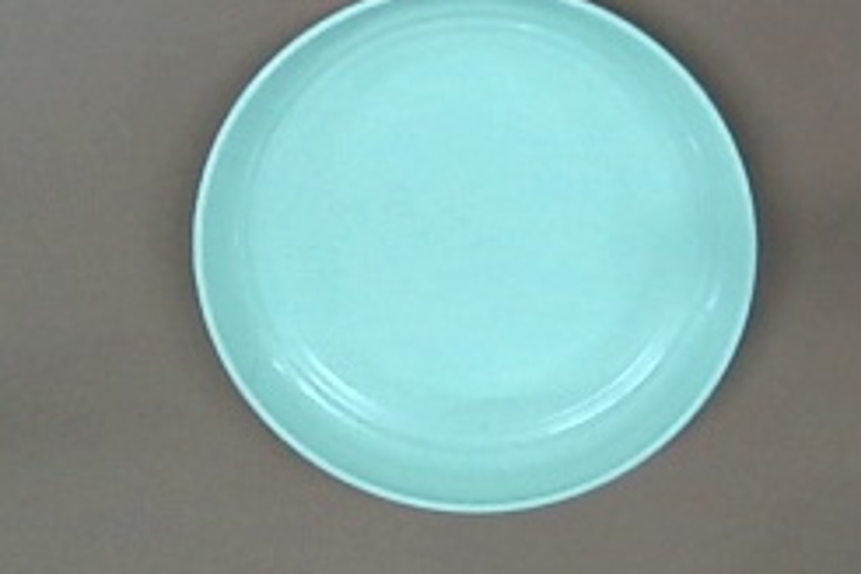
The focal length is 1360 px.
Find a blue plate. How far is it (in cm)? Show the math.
Position in the image: (474, 246)
Opposite edges: (194, 245), (754, 245)
Apparent size = 754 - 194 = 560 px
Actual size ~ 19.8 cm
Distance from the camera = focal length * actual size / apparent size = 1360 * 19.8 / 560 = 48.1 cm
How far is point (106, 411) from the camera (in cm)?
52.2
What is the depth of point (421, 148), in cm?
49.0
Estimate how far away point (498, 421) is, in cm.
51.4
